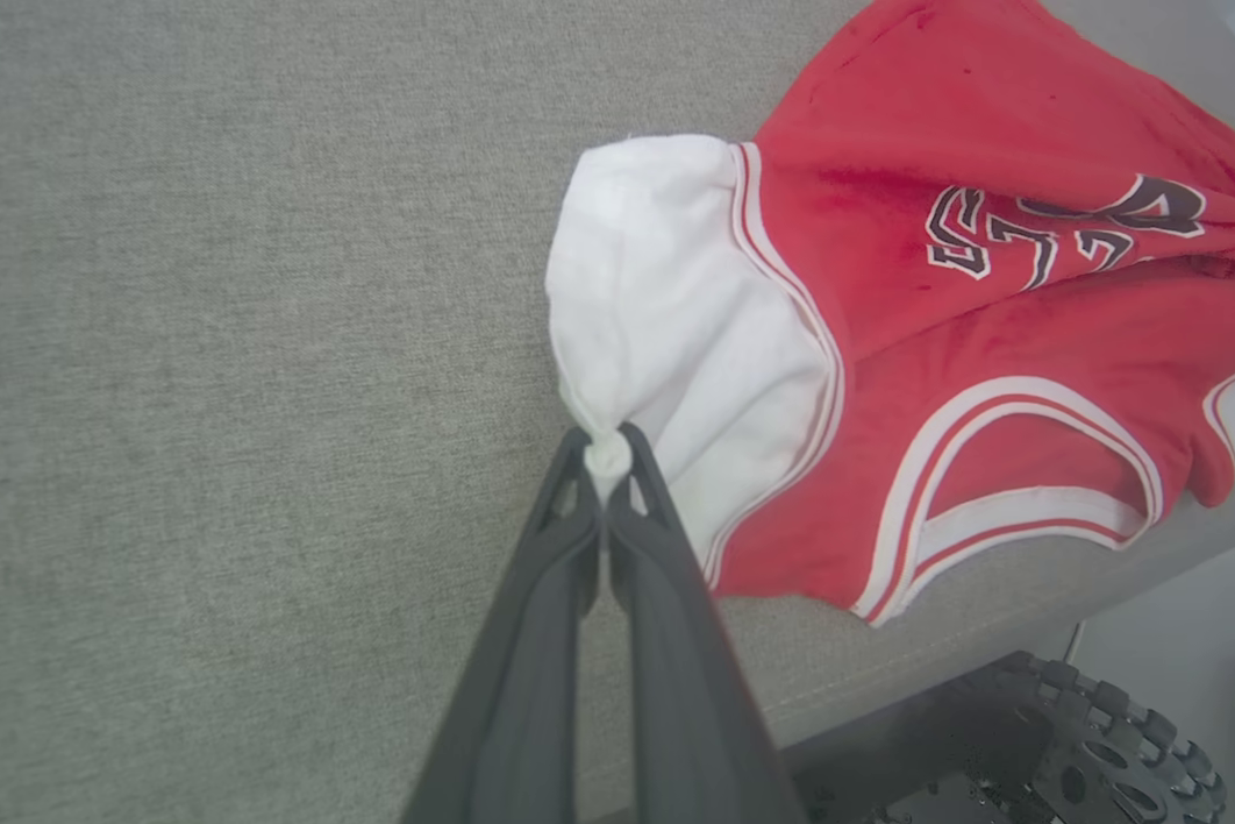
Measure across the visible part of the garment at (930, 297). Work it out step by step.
Real span ≈ 22.1 cm
Opposite edges: (810, 64), (1053, 533)
Span in pixels = √((1053 - 810)² + (533 - 64)²) = 528 px
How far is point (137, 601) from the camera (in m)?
0.14
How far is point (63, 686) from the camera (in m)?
0.14
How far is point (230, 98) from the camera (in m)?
0.18
